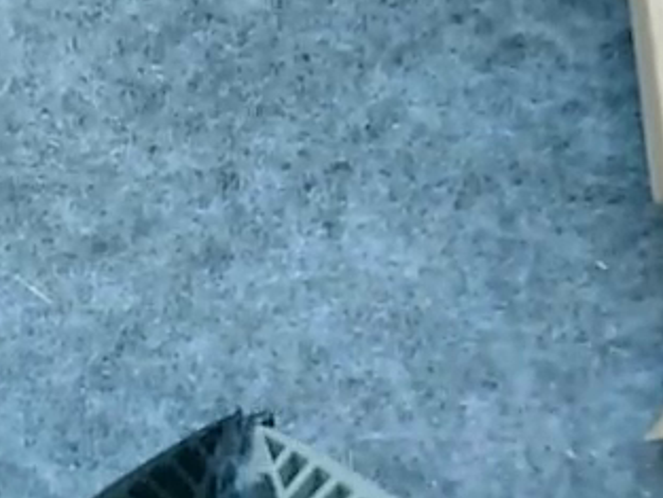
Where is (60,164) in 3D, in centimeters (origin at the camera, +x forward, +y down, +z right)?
(13.9, -1.2, -4.0)

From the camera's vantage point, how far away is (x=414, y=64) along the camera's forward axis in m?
0.136

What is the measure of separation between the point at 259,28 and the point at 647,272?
6.3 centimetres

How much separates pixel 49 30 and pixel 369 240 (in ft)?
0.184

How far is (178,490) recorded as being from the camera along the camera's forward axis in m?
0.114

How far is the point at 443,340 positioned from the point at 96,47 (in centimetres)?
6.5

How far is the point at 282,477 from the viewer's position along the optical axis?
0.114m

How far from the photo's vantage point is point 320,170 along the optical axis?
0.136m

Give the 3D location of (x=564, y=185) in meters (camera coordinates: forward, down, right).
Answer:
(0.132, -0.009, 0.032)

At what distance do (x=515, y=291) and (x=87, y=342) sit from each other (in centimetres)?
6.1

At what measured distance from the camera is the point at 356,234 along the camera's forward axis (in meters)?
0.134

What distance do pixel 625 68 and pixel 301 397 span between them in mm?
63

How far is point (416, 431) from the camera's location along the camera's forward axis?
130 mm

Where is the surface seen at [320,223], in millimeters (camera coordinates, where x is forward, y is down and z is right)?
(135, -4, -2)

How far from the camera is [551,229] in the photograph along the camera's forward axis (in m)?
0.132

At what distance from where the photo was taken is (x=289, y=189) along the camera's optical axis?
0.136 m

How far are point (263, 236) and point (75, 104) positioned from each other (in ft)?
0.111

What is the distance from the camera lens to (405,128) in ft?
0.444
